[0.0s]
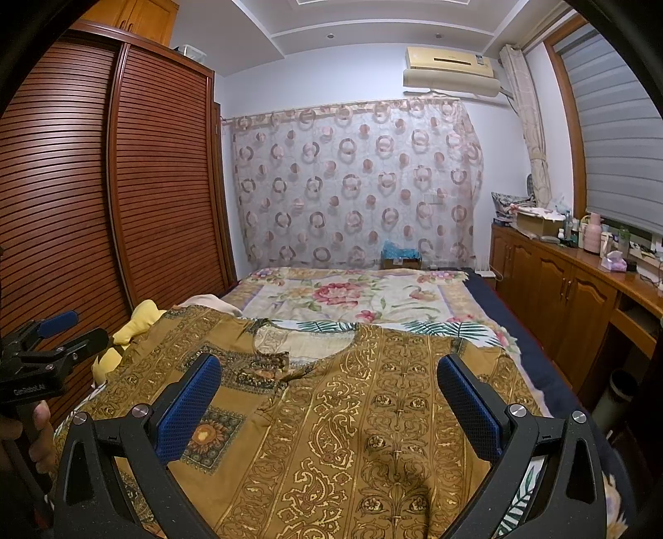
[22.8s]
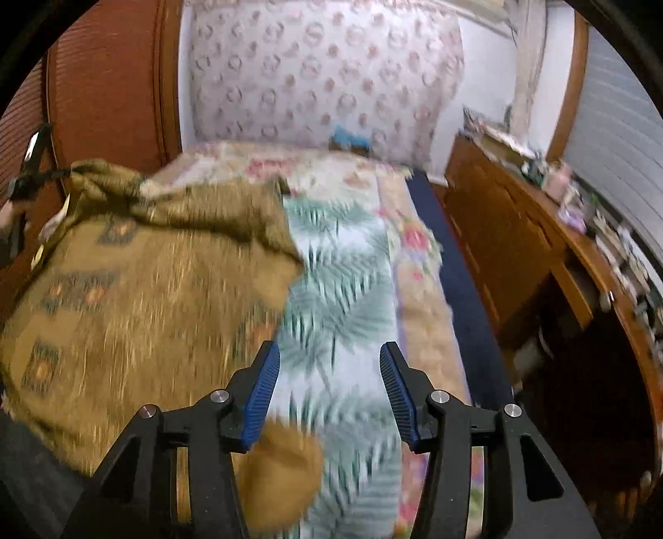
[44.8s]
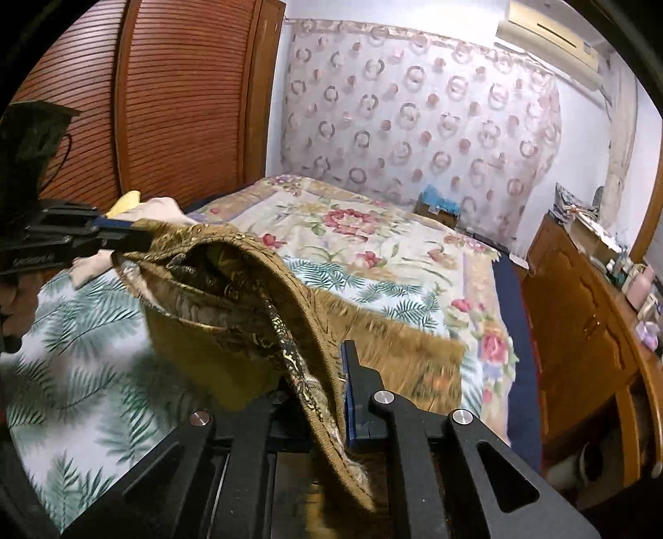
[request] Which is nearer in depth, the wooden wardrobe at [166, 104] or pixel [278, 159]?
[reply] The wooden wardrobe at [166, 104]
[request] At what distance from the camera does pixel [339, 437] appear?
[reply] About 0.07 metres
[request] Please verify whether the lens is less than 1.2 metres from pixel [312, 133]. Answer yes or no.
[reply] No
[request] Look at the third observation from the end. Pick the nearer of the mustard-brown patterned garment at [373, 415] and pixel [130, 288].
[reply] The mustard-brown patterned garment at [373, 415]
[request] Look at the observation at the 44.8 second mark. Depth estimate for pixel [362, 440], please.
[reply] About 0.07 metres
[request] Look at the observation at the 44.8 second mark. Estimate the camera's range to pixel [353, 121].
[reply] About 1.79 metres
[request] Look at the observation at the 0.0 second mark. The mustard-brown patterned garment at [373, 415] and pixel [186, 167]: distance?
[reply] About 1.36 metres
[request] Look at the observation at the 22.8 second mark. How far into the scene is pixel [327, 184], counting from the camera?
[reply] About 1.21 metres
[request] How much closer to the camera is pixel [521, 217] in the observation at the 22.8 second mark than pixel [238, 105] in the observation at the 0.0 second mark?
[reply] 0.99 metres
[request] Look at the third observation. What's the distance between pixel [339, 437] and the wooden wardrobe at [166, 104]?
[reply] About 1.20 metres
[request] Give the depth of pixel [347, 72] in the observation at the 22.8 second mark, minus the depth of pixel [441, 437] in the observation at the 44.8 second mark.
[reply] 1.48 metres
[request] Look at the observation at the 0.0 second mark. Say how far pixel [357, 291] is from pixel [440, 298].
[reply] About 0.44 metres
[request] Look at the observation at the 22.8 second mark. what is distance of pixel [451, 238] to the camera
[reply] About 1.02 metres
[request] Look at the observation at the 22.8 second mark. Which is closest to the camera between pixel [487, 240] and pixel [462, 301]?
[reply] Pixel [462, 301]
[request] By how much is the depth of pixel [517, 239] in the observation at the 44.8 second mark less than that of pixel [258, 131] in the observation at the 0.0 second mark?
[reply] 0.36 metres
